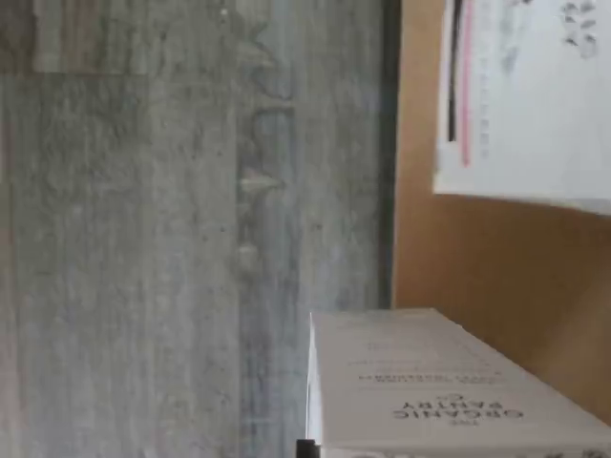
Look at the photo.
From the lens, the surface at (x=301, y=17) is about 369 millimetres away.
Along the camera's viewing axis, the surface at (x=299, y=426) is 394 millimetres out.
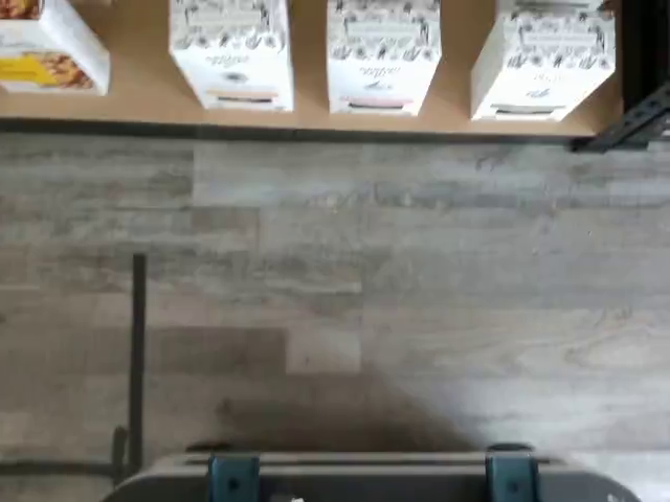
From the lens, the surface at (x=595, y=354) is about 891 millimetres away.
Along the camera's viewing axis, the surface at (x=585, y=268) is 905 millimetres out.
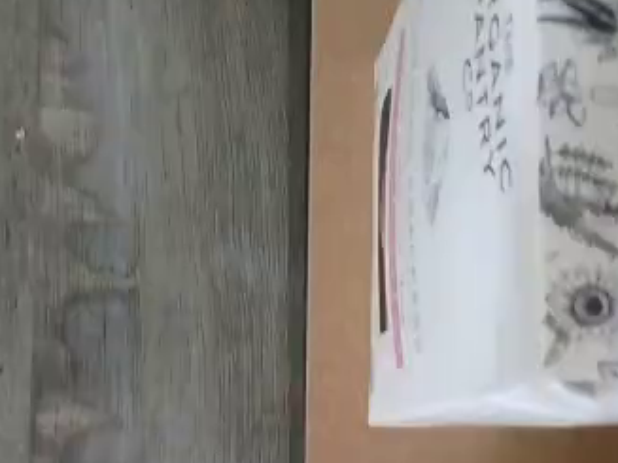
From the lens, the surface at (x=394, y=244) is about 300 millimetres away.
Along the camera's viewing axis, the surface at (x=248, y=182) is 436 millimetres out.
